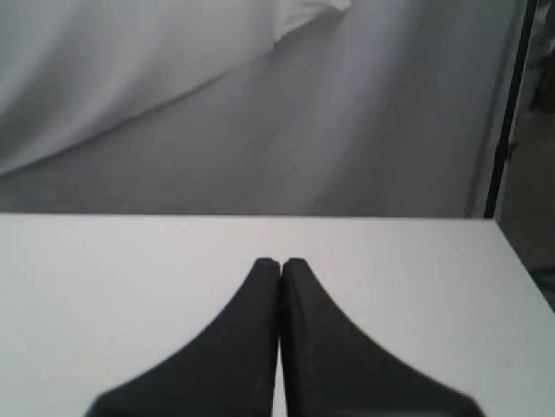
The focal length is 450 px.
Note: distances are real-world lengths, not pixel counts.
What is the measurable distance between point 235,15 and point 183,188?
0.51 metres

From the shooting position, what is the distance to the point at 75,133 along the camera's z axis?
119.7cm

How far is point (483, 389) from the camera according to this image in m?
0.48

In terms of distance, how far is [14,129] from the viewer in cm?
118.1

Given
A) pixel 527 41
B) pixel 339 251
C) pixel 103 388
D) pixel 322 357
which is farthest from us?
pixel 527 41

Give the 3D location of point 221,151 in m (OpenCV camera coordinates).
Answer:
(-0.156, -0.157, 1.238)

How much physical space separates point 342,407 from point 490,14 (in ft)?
3.88

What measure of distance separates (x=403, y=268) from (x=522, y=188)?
2257 mm

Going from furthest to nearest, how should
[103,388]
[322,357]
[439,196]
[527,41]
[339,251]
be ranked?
1. [439,196]
2. [527,41]
3. [339,251]
4. [103,388]
5. [322,357]

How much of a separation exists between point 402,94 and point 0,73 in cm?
99.1

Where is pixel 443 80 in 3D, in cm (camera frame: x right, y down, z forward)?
(41.1, -31.8, 111.4)

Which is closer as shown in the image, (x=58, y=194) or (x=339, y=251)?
(x=339, y=251)

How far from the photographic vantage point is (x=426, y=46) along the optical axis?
107.0 centimetres

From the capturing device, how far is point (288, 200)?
1310 mm

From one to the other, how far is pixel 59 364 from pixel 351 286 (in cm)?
36.3

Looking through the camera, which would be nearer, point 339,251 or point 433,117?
point 339,251

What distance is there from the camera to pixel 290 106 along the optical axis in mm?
1166

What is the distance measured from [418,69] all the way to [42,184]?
1066mm

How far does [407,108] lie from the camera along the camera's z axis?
3.795ft

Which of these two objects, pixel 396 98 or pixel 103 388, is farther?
pixel 396 98

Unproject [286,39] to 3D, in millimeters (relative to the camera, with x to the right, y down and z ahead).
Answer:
(21, -403, 1065)

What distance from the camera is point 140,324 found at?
0.56 meters

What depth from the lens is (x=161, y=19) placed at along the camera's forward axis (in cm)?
101.8
